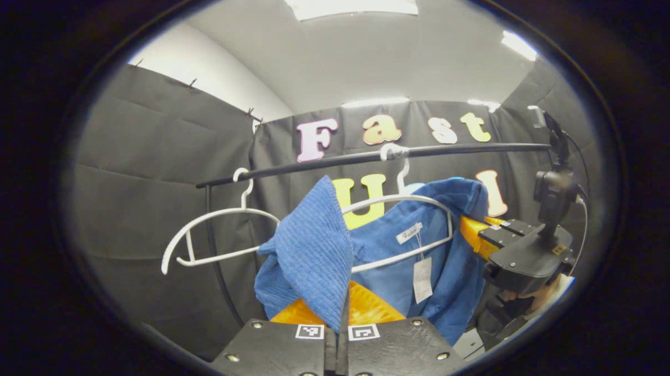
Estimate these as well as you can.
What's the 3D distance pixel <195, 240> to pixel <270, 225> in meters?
0.45 metres
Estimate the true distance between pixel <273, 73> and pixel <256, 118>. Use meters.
1.18 metres
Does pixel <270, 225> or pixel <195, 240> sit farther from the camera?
pixel <270, 225>
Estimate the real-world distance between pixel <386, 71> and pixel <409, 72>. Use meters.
0.30 metres
